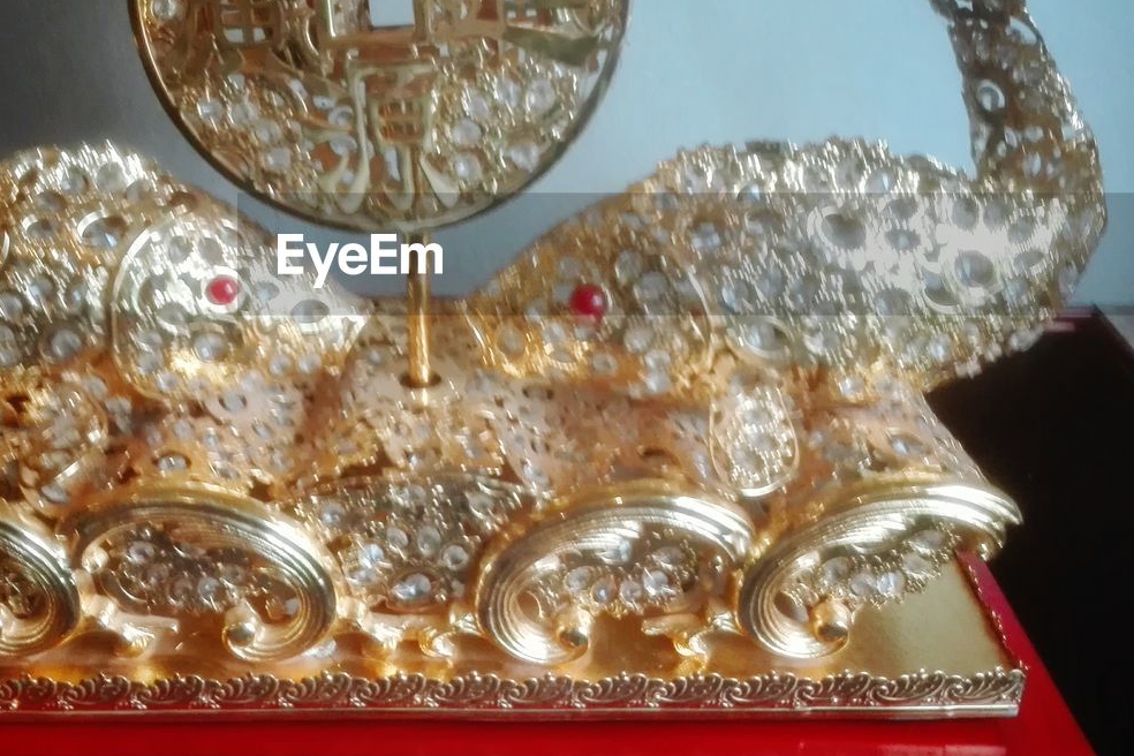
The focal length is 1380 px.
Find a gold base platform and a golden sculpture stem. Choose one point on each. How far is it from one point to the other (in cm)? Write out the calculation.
Gold base platform: pixel (478, 680), depth ≈ 31.8 cm
Golden sculpture stem: pixel (417, 322), depth ≈ 32.4 cm
Difference in the image plane ≈ 8.3 cm
Depth difference = 32.4 − 31.8 = 0.6 cm
Distance = √(difference in the image plane² + depth difference²) = √(8.3² + 0.6²) = 8.3 cm
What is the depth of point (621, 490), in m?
0.29
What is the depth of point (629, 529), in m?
0.30
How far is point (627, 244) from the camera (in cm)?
31.1
